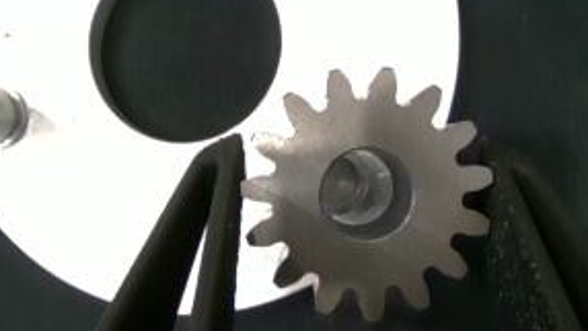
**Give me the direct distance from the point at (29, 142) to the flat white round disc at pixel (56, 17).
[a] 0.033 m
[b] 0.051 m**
[a]

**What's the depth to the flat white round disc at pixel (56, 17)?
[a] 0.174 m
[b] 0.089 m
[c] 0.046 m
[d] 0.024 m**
[a]

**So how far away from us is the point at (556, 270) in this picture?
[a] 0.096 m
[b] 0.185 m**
[a]

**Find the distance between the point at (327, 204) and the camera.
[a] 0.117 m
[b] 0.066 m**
[a]

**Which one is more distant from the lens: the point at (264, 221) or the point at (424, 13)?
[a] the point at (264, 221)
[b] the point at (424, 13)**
[b]

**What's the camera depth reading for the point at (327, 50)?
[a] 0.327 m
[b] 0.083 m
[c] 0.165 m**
[c]

